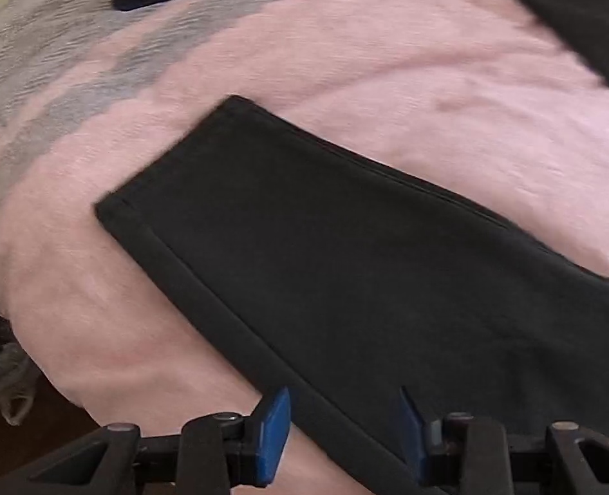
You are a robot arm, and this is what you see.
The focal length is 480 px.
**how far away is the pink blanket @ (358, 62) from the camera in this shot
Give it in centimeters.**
37.0 cm

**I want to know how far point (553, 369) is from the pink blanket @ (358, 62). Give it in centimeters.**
27.4 cm

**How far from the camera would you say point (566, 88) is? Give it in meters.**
0.360 m

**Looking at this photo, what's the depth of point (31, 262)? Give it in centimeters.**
31.0 cm

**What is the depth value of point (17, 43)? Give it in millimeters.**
454 mm

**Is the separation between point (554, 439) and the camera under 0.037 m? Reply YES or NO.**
NO

